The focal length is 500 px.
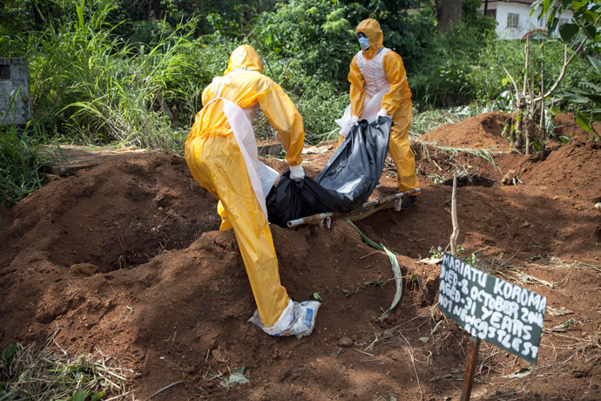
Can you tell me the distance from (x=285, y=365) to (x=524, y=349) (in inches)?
51.5

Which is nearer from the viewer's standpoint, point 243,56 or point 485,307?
point 485,307

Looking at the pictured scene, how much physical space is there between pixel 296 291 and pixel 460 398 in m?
1.23

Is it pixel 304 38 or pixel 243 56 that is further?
pixel 304 38

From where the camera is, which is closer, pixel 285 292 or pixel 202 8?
pixel 285 292

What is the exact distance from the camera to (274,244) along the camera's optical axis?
3324 millimetres

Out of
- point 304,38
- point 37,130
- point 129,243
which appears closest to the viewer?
point 129,243

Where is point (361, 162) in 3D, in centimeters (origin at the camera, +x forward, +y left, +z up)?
(426, -52, 32)

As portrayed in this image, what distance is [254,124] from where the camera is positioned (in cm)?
697

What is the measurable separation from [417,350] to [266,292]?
0.95 meters

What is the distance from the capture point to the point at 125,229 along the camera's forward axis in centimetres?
414

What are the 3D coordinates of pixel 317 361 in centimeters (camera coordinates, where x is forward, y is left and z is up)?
(284, -10, -91)

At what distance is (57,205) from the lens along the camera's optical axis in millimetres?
3980

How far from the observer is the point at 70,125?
5.87 metres

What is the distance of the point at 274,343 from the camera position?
9.72 ft

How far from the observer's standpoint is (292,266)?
11.0 ft

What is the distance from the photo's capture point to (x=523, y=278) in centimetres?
378

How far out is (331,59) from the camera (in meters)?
9.46

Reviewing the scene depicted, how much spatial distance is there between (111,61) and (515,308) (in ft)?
19.1

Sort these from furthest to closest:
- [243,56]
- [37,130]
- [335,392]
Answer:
[37,130] → [243,56] → [335,392]

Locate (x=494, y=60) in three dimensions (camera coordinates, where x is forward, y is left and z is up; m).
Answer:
(10.13, -3.90, 2.82)

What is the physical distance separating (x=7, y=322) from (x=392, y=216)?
330cm

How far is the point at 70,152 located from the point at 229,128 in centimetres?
302
